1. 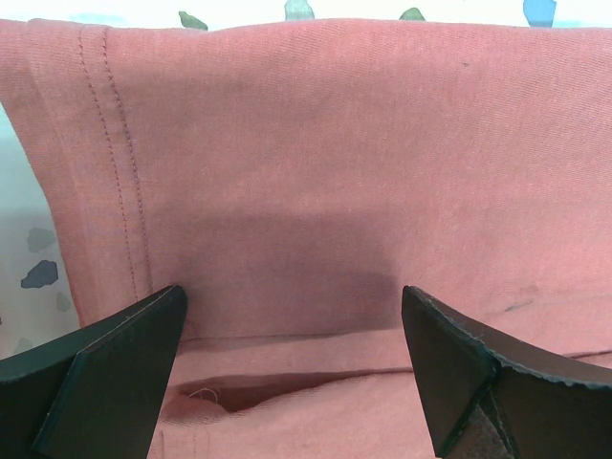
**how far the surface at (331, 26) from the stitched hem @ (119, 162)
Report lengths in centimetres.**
About 8.3 cm

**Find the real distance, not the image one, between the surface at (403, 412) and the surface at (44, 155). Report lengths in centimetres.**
About 19.0 cm

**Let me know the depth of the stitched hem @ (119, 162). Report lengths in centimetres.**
About 12.4 cm

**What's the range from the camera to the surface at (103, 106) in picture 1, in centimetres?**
About 11.6 cm

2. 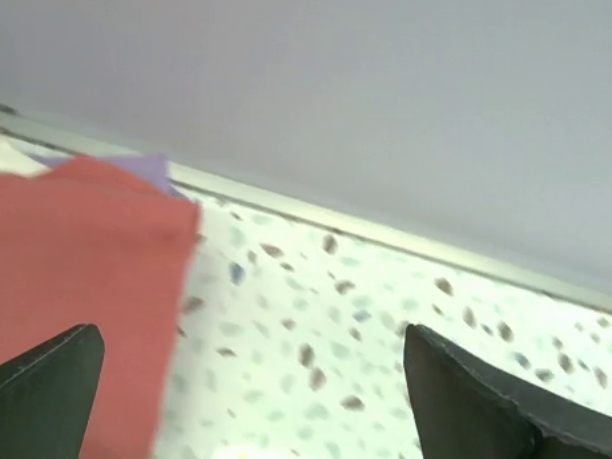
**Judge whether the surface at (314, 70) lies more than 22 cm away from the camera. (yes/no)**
Yes

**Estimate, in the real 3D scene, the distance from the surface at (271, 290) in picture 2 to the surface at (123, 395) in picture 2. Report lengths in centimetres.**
About 18.2 cm

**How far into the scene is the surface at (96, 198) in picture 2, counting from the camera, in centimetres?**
About 38.3 cm

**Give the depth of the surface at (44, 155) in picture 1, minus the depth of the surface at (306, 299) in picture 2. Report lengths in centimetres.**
-38.4 cm

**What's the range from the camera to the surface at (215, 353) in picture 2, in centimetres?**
About 46.1 cm

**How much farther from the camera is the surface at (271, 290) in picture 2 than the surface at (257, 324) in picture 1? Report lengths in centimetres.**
34.2 cm

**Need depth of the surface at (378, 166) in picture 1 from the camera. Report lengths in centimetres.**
About 14.1 cm

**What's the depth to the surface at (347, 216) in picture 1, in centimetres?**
About 14.7 cm

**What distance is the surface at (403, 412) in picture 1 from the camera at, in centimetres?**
About 18.8 cm

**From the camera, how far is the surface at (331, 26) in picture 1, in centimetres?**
About 11.9 cm

